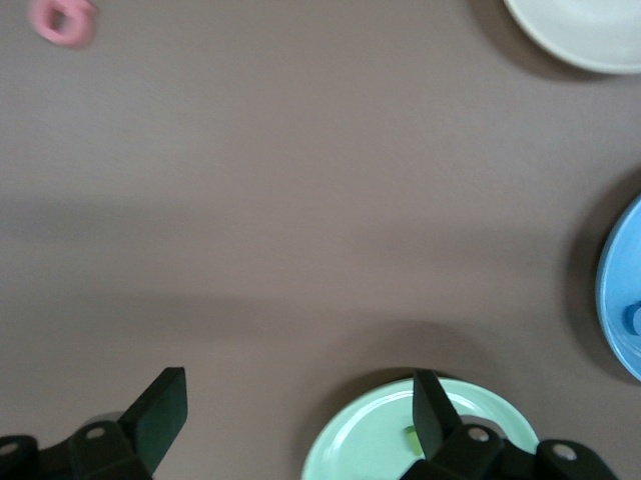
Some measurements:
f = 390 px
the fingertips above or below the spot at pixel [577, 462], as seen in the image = above
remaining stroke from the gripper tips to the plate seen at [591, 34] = 12.7 cm
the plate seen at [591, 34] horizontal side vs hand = right
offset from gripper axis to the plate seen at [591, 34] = right by 20.0 cm, up by 20.1 cm
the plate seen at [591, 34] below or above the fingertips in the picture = above
